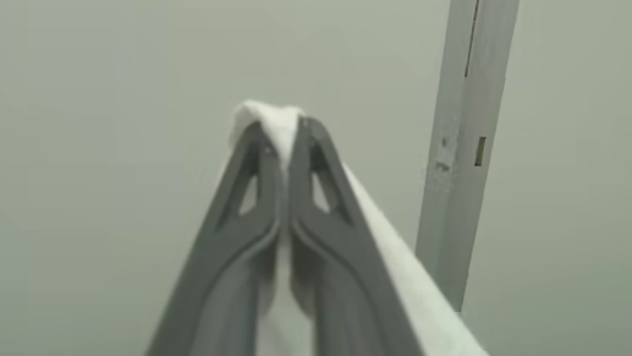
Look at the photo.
Along the camera's viewing axis, the spot at pixel (133,71) is 53.3 cm out.
From the viewpoint of this photo, the spot at pixel (441,36) is 61.7 cm away.
The distance from the camera to the spot at pixel (413,198) is 68.4 cm.
Looking at the spot at pixel (369,333) and the spot at pixel (22,26), what sits nearer the lens is the spot at pixel (369,333).
